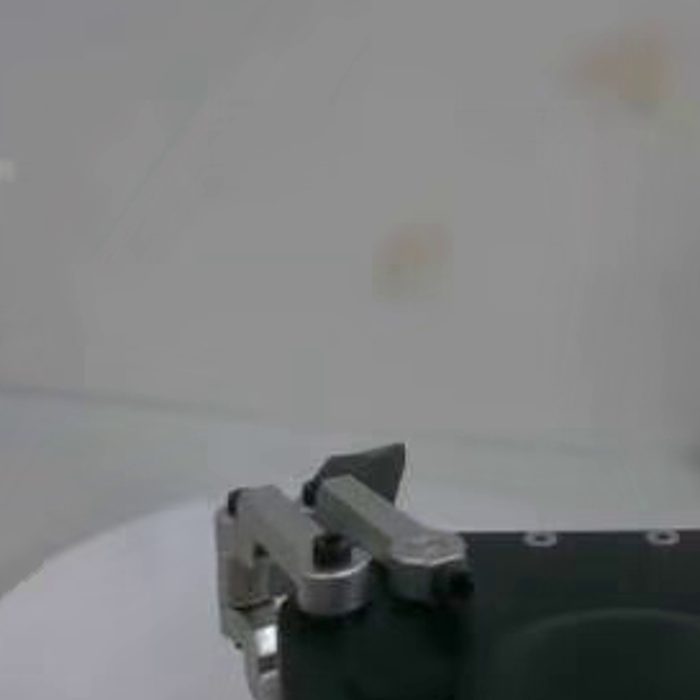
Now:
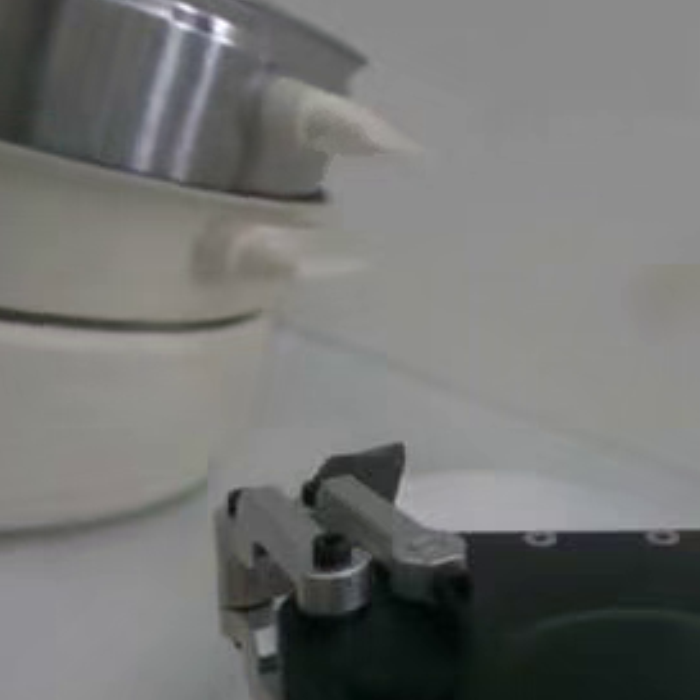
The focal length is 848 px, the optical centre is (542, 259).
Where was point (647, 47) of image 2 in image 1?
[322, 15]
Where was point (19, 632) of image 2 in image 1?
out of view
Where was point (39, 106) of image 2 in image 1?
out of view
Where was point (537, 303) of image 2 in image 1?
[264, 301]
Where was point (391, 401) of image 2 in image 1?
[113, 440]
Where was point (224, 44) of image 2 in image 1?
out of view
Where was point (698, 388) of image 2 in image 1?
[449, 350]
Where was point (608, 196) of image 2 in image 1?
[315, 175]
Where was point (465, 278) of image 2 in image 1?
[180, 291]
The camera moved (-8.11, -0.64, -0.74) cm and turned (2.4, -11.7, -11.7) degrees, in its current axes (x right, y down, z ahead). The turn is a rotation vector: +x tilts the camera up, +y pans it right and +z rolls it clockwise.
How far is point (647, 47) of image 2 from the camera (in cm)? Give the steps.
Match in image 1: (322, 15)
Lens distortion: small
With the camera's turn undone = (322, 15) rotated by (-2.4, 11.7, 11.7) degrees = (548, 38)
Disparity in x = 548 − 647 = -99 px
Pixels from centre = 548 − 542 = 6 px
Depth = (focal length × move right − pixels from centre × move ahead) ÷ disparity = (848 × (-8.11) − 6 × (-0.74)) ÷ (-99) = (-6877.28 − (-4.44)) ÷ (-99) = -6872.84 ÷ (-99) = 69.4 cm
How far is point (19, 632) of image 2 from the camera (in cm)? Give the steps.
Match in image 1: out of view, so can't triangulate
Estimated depth ≈ 27.6 cm
